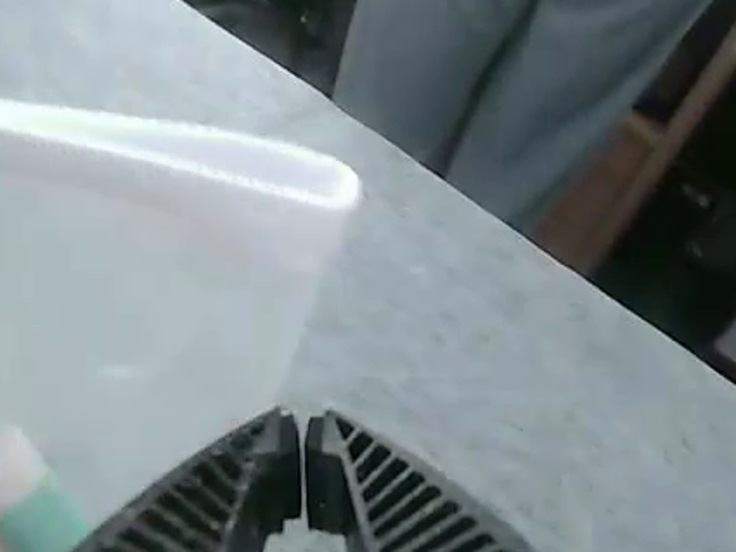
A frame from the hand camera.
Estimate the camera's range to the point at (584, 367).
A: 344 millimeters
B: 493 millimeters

B

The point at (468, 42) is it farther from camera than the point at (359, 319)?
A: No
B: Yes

B

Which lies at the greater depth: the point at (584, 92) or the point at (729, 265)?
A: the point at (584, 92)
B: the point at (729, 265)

B

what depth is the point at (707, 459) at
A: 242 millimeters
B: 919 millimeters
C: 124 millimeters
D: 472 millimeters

D

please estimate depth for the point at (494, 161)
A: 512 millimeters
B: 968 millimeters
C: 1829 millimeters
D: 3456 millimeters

B

